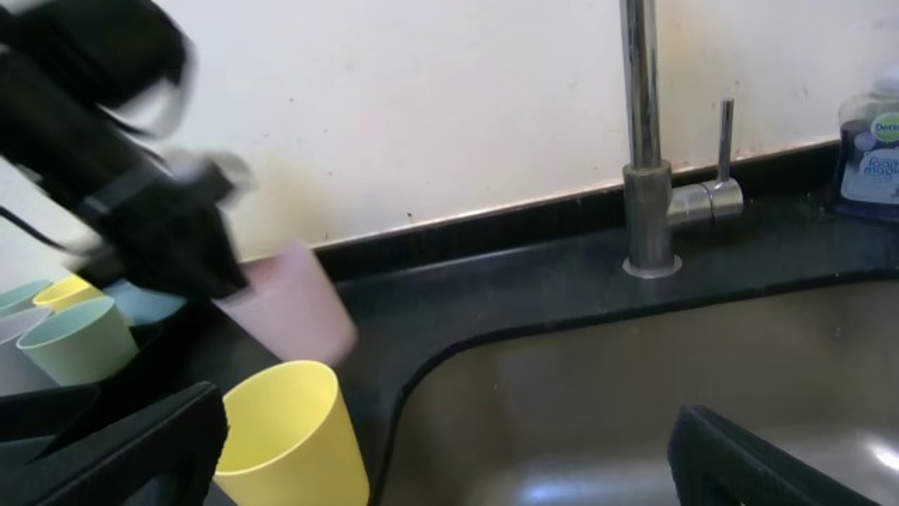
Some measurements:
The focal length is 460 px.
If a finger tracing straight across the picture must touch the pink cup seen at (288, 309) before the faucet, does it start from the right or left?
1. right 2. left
2. left

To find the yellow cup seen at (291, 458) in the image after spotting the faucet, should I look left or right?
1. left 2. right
1. left

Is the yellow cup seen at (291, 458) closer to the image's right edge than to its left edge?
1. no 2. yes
1. no

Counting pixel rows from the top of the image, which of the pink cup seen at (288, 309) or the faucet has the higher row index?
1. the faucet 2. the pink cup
2. the pink cup

